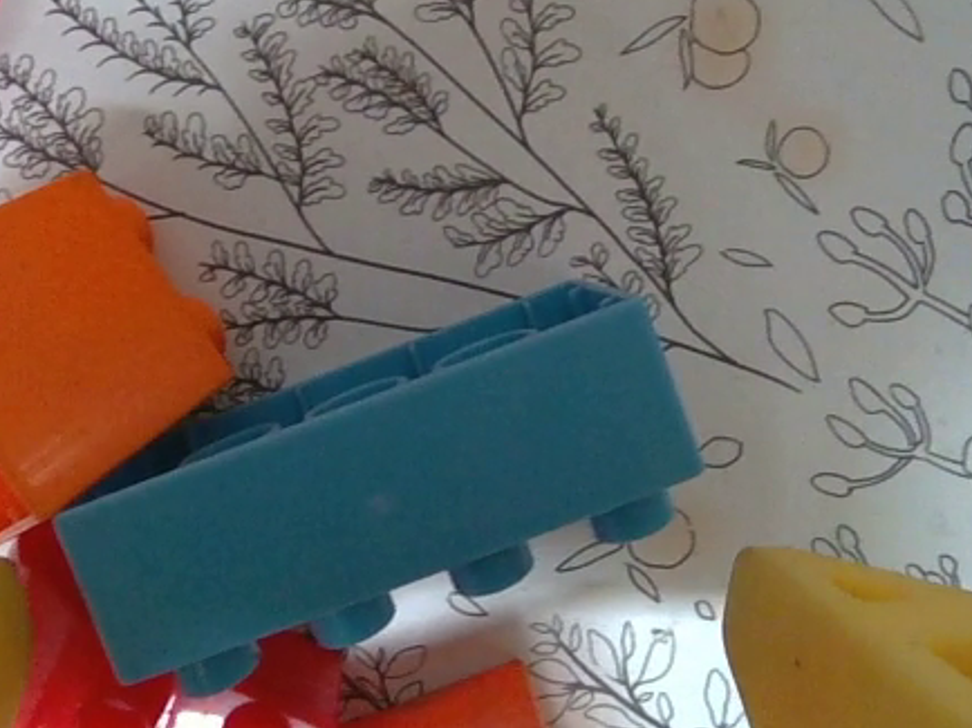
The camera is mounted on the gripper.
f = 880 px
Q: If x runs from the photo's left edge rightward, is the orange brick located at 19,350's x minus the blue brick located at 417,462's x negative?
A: Yes.
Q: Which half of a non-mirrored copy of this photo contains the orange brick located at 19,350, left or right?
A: Left.
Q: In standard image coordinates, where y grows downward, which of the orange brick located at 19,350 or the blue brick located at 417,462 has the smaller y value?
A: The orange brick.
